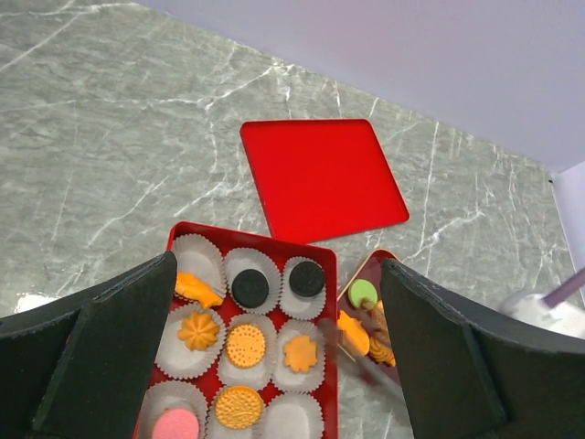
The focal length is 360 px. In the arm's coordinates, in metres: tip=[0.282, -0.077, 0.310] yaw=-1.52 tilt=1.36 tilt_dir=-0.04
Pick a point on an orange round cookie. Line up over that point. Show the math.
Orange round cookie: at (239, 404)
Going straight down, the gripper lands at: (178, 344)
Gap right in the image: about 0.067 m
Gap up in the image: about -0.058 m
Image right, in the arm's axes = (cos(yaw), sin(yaw)) = (cos(-1.52), sin(-1.52)) = (0.051, -0.999)
Image up, in the arm's axes = (-sin(yaw), cos(yaw)) = (0.999, 0.051)
Move = gap right * image right + gap up * image up = 0.067 * (0.051, -0.999) + (-0.058) * (0.999, 0.051) = (-0.055, -0.070) m
Goal = tip + move = (0.282, -0.077) + (-0.055, -0.070) = (0.227, -0.147) m
Length of the move = sqrt((-0.055)^2 + (-0.070)^2) = 0.089 m
Lined up already (within 0.02 m)? 0.089 >= 0.02, so no
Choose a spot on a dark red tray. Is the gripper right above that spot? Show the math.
Dark red tray: at (370, 270)
Going straight down, the gripper lands at: (178, 344)
Gap right in the image: about 0.256 m
Gap up in the image: about 0.120 m
Image right, in the arm's axes = (cos(yaw), sin(yaw)) = (cos(-1.52), sin(-1.52)) = (0.051, -0.999)
Image up, in the arm's axes = (-sin(yaw), cos(yaw)) = (0.999, 0.051)
Move = gap right * image right + gap up * image up = 0.256 * (0.051, -0.999) + 0.120 * (0.999, 0.051) = (0.133, -0.250) m
Goal = tip + move = (0.282, -0.077) + (0.133, -0.250) = (0.415, -0.327) m
Length of the move = sqrt(0.133^2 + (-0.250)^2) = 0.283 m
Lined up (within 0.02 m)? 0.283 >= 0.02, so no
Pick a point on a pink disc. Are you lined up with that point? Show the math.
Pink disc: at (177, 422)
Going straight down, the gripper lands at: (178, 344)
Gap right in the image: about 0.008 m
Gap up in the image: about -0.075 m
Image right, in the arm's axes = (cos(yaw), sin(yaw)) = (cos(-1.52), sin(-1.52)) = (0.051, -0.999)
Image up, in the arm's axes = (-sin(yaw), cos(yaw)) = (0.999, 0.051)
Move = gap right * image right + gap up * image up = 0.008 * (0.051, -0.999) + (-0.075) * (0.999, 0.051) = (-0.075, -0.012) m
Goal = tip + move = (0.282, -0.077) + (-0.075, -0.012) = (0.207, -0.089) m
Length of the move = sqrt((-0.075)^2 + (-0.012)^2) = 0.076 m
Lined up (within 0.02 m)? 0.076 >= 0.02, so no
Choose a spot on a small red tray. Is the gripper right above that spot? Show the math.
Small red tray: at (325, 183)
Going straight down, the gripper lands at: (178, 344)
Gap right in the image: about 0.186 m
Gap up in the image: about 0.252 m
Image right, in the arm's axes = (cos(yaw), sin(yaw)) = (cos(-1.52), sin(-1.52)) = (0.051, -0.999)
Image up, in the arm's axes = (-sin(yaw), cos(yaw)) = (0.999, 0.051)
Move = gap right * image right + gap up * image up = 0.186 * (0.051, -0.999) + 0.252 * (0.999, 0.051) = (0.261, -0.173) m
Goal = tip + move = (0.282, -0.077) + (0.261, -0.173) = (0.543, -0.250) m
Length of the move = sqrt(0.261^2 + (-0.173)^2) = 0.313 m
Lined up (within 0.02 m)? 0.313 >= 0.02, so no
